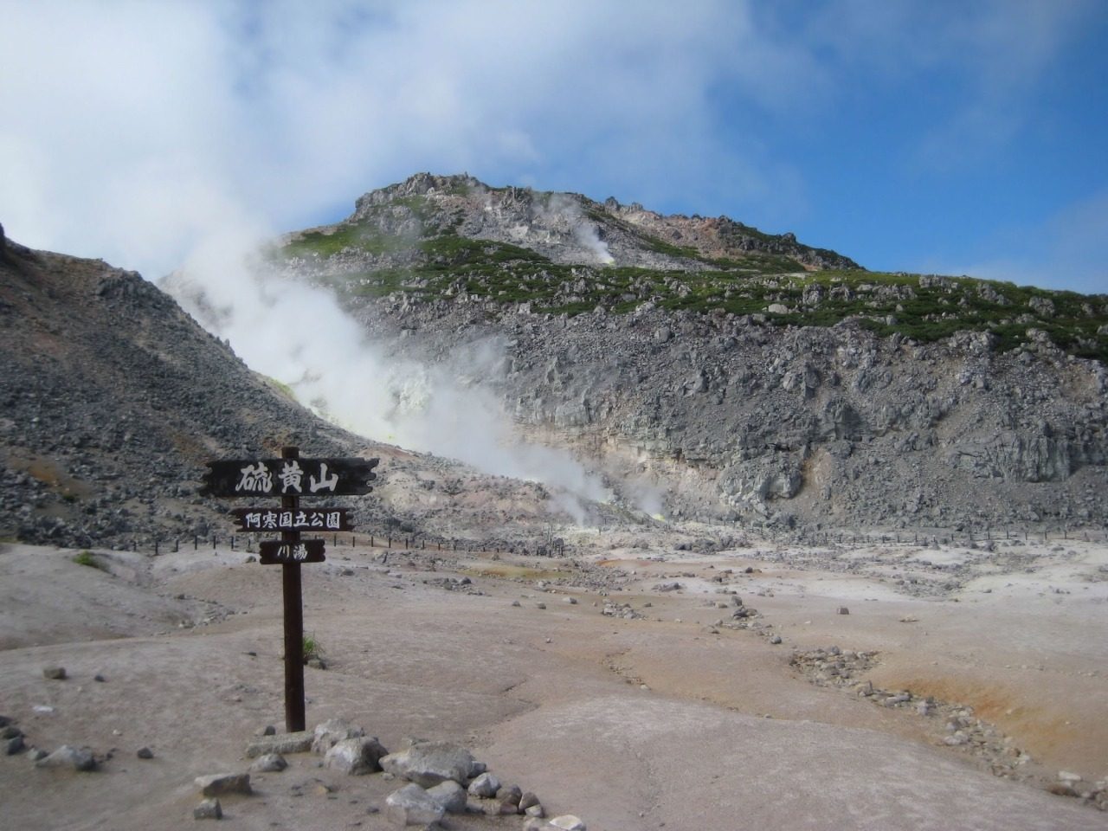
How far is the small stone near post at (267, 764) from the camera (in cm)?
838.3
